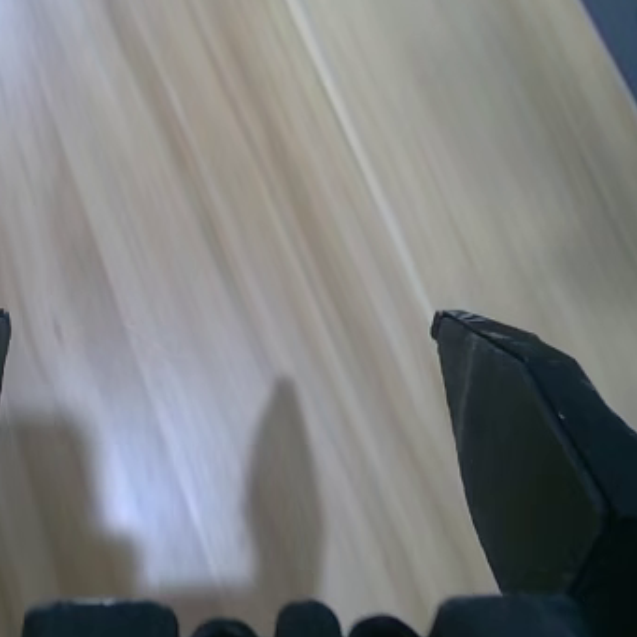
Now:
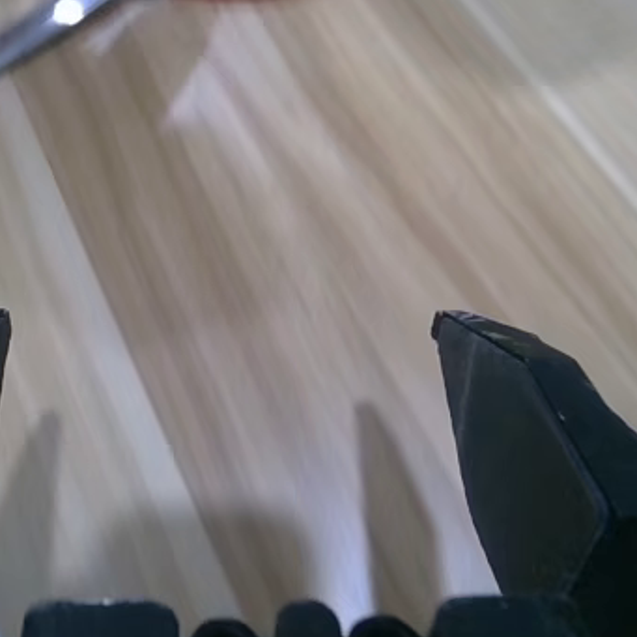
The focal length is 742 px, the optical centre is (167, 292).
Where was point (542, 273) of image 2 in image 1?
[217, 92]
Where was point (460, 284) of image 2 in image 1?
[145, 89]
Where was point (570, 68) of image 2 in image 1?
out of view
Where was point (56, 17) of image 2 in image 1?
out of view
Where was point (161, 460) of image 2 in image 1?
out of view
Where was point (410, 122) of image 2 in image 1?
out of view
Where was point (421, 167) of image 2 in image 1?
out of view
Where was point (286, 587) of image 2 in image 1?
out of view
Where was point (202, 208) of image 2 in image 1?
out of view
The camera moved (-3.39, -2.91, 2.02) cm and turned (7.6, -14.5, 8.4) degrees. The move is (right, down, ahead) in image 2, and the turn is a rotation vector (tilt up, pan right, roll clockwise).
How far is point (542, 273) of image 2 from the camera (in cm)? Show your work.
Same point in image 1: (217, 92)
Lens distortion: small
Without the rotation = (217, 92) rotated by (-7.6, 14.5, -8.4) degrees = (385, 169)
Shift in x = 385 − 542 = -157 px
Pixels from centre = 385 − 167 = 218 px
Depth = (focal length × move right − pixels from centre × move ahead) / shift = (742 × (-3.39) − 218 × 2.02) / (-157) = (-2515.38 − 440.36) / (-157) = -2955.74 / (-157) = 18.8 cm
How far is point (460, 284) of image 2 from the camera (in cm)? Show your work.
Same point in image 1: (145, 89)
Lens distortion: small
Without the rotation = (145, 89) rotated by (-7.6, 14.5, -8.4) degrees = (311, 180)
Shift in x = 311 − 460 = -149 px
Pixels from centre = 311 − 167 = 144 px
Depth = (focal length × move right − pixels from centre × move ahead) / shift = (742 × (-3.39) − 144 × 2.02) / (-149) = (-2515.38 − 290.88) / (-149) = -2806.26 / (-149) = 18.8 cm
